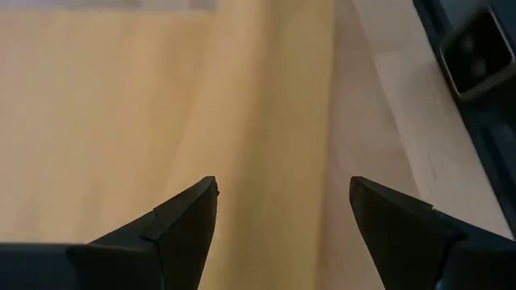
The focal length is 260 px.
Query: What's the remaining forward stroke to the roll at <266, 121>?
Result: Roughly 96 millimeters ahead of the tips.
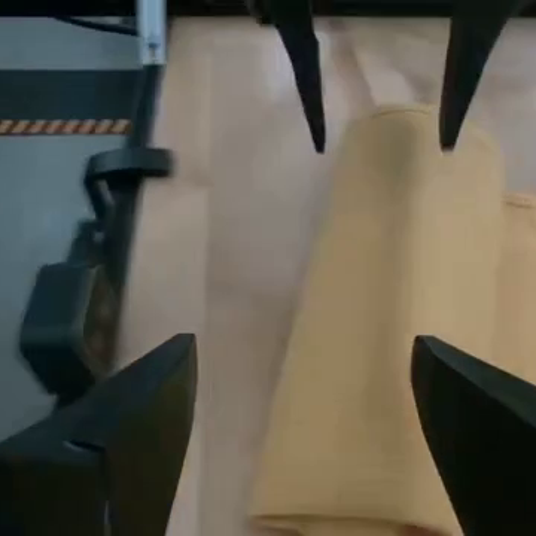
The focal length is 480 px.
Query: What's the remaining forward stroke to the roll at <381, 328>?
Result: Roughly 89 millimeters ahead of the tips.
